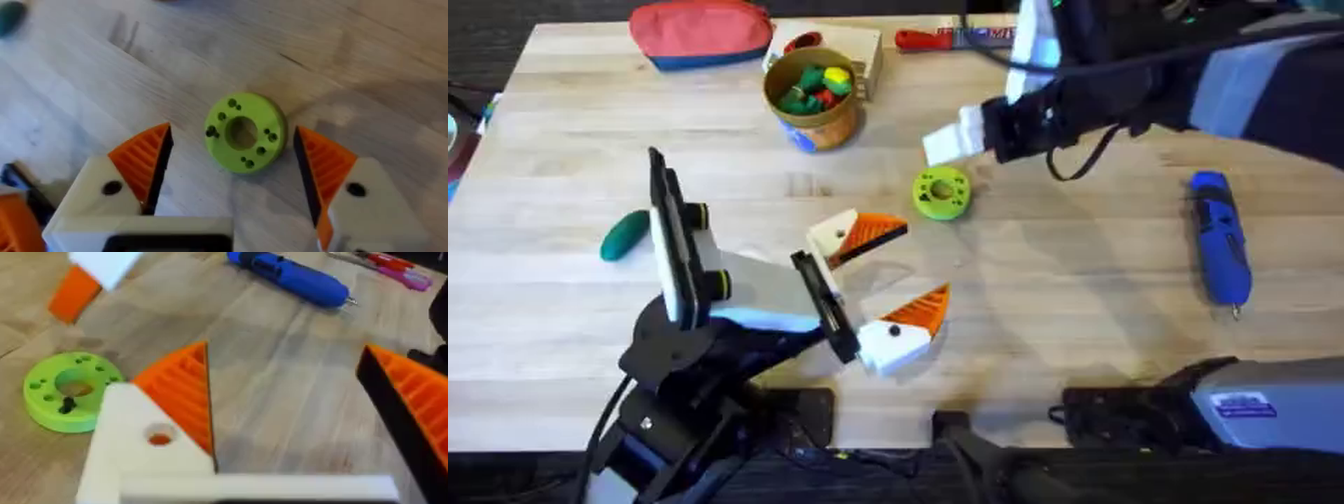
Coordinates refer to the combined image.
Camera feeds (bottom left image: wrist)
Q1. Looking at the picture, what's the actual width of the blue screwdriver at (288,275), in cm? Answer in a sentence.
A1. Side to side, the width of the blue screwdriver at (288,275) is about 4.5cm.

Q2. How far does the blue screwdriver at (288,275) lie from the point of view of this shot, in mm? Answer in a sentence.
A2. The blue screwdriver at (288,275) is at a depth of 609mm.

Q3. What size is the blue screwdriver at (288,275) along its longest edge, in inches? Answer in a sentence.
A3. A ruler laid along the blue screwdriver at (288,275) would read about 8.1in.

